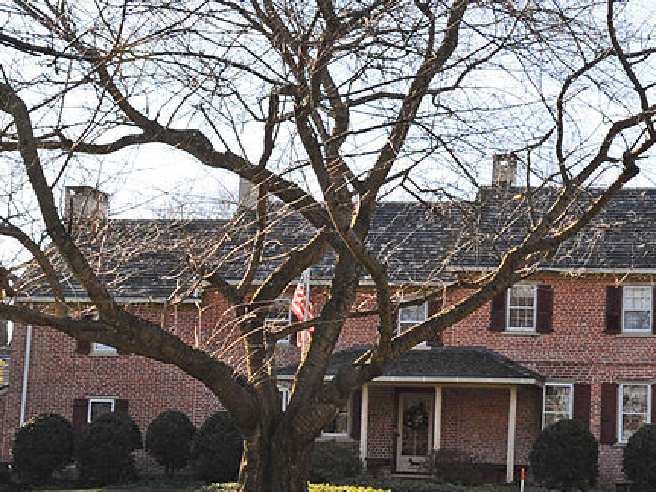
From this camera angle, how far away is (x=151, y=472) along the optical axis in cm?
2966

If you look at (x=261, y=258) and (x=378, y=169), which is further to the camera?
(x=261, y=258)

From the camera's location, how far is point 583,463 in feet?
82.4

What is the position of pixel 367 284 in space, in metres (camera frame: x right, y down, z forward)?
(0.92, 0.88, 26.70)

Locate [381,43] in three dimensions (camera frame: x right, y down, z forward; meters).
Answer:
(0.44, -1.67, 9.55)

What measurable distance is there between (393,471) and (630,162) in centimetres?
1891

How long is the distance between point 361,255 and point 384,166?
1.09 metres

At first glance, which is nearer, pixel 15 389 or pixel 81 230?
pixel 81 230

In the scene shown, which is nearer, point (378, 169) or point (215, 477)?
point (378, 169)

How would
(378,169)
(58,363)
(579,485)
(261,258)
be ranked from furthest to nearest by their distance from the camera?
(58,363), (579,485), (261,258), (378,169)

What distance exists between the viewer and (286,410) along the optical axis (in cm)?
1441

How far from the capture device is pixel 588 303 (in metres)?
28.4

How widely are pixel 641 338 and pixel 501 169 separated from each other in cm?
1720

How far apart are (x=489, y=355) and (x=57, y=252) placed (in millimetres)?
17211

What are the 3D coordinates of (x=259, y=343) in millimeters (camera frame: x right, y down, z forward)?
(-857, 1228, 14585)

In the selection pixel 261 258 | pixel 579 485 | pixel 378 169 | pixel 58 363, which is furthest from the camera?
pixel 58 363

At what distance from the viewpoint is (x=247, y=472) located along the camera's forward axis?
1440cm

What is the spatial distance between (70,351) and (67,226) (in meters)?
20.3

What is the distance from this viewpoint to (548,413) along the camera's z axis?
28.2 metres

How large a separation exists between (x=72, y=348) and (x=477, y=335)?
1110 cm

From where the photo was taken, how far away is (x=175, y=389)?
30851 mm

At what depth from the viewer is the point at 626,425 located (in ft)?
90.8

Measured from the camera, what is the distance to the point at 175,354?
1339 cm
